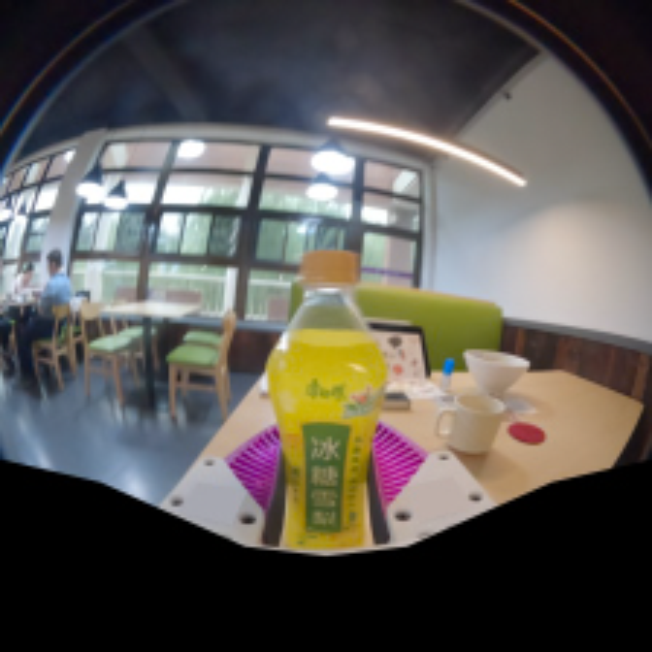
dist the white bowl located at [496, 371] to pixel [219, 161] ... 360 centimetres
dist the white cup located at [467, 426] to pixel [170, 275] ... 328 centimetres
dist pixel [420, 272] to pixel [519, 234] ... 182 centimetres
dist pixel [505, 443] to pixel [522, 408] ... 22 centimetres
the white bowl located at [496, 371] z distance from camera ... 51 centimetres
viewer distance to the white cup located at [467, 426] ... 29 centimetres
